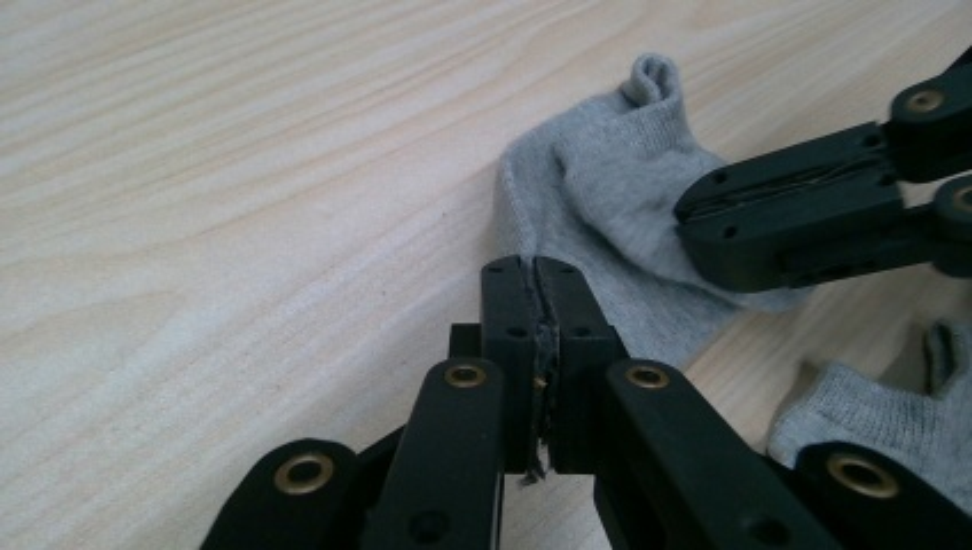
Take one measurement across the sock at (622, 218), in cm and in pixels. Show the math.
Physical size: about 7.2 cm
Edges: (562, 114), (696, 346)
Size in pixels = sqrt((696 - 562)^2 + (346 - 114)^2) = 268 px
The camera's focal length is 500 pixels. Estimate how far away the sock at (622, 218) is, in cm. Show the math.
Distance = focal length * physical size / size in pixels = 500 * 7.2 / 268 = 13.4 cm
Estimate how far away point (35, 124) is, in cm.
13.3
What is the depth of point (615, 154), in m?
0.13
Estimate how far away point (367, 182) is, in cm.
14.0
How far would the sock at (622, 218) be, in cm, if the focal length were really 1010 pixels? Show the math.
Distance = focal length * physical size / size in pixels = 1010 * 7.2 / 268 = 27.1 cm
